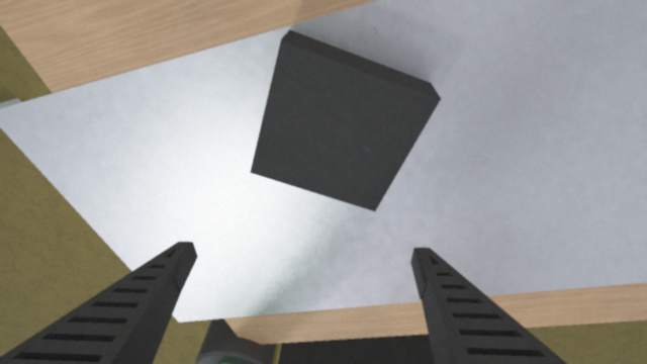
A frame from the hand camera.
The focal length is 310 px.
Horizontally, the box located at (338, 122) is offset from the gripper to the right.
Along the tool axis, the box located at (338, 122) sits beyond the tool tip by eight centimetres.
